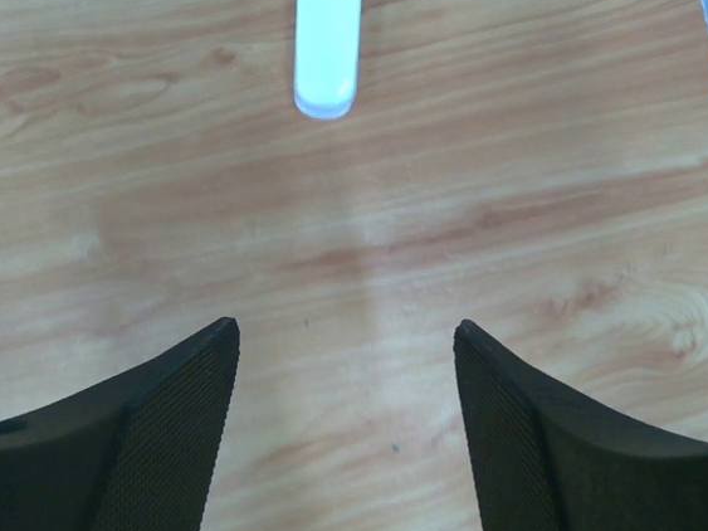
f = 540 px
Q: From where the camera sits, does point [649, 363] lie nearer than point [198, 391]?
A: no
Q: Judge whether point [464, 134] lies more than 20 cm away from the camera.
A: yes
Q: What is the depth value of point [481, 3] (cm)? Roughly is fine. Just the number.
A: 28
Q: Distance of point [679, 66] from the lens (cm)? Roughly is fine. Just the number.
A: 29
Q: please estimate depth for point [450, 402]
(Unit: cm) Roughly is fine. Just the number.
A: 29
Q: what is distance between point [198, 391] and point [679, 66]
(Unit: cm) Roughly is fine. Just the number.
A: 31
